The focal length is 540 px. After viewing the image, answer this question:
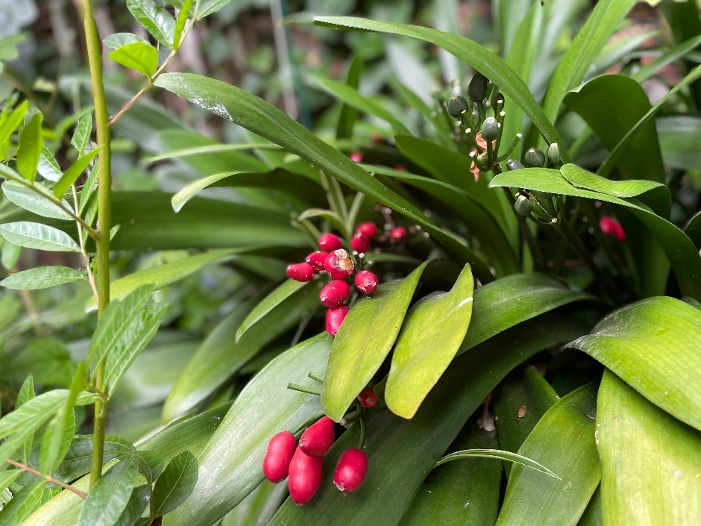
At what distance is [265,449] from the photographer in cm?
42

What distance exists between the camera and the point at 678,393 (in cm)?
36

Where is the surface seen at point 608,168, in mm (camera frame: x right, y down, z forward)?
(264, -97, 550)

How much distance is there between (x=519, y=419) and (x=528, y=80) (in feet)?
1.42

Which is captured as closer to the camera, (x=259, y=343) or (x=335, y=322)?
(x=335, y=322)

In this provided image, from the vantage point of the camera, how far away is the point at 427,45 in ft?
6.57

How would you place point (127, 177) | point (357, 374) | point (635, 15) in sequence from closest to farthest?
point (357, 374) → point (127, 177) → point (635, 15)

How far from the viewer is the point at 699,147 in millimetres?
665

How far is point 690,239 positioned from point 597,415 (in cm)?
22

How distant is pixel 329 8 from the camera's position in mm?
2033

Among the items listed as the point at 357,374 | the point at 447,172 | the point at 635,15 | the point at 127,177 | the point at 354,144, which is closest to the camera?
the point at 357,374

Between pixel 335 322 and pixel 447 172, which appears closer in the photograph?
pixel 335 322

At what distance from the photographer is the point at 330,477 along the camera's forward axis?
422 mm

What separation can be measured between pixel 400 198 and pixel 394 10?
5.79ft

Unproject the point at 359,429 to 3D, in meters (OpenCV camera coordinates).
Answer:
(0.01, 0.14, 0.44)

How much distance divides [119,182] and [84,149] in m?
0.82

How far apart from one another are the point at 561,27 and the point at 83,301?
98 cm

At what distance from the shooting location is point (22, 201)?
16.6 inches

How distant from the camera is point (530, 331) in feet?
1.79

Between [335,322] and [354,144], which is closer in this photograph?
[335,322]

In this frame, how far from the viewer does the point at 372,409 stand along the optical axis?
0.44m

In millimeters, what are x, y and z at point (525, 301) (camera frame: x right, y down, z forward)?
(156, 34, 479)

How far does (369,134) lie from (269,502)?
2.78 feet
